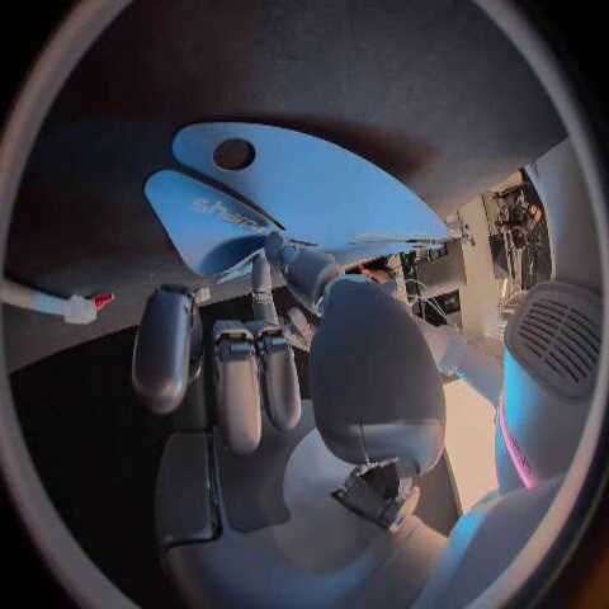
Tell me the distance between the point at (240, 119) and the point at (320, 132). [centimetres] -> 3.2 cm
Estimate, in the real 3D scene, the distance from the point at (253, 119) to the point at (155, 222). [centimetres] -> 5.6 cm
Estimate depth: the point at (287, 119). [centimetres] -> 4.5 cm
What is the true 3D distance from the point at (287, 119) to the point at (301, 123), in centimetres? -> 0.6 cm
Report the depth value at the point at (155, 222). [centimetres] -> 5.8 cm
